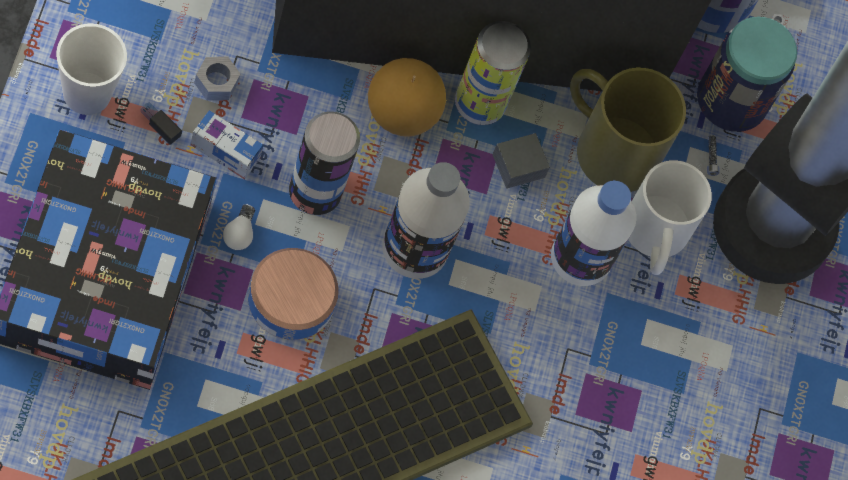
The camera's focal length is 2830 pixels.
I'd like the distance from the camera to the can at 324,163. Use m. -> 2.68 m
Please tell me the depth of the bolt at 712,157 as seen from the camera. Use m. -> 2.88 m
What's the spatial distance between the box at 103,259 and the point at 258,16? Use m. -> 0.34 m
How far does the bolt at 712,157 sit from the bottle at 426,221? Use m. -> 0.36 m
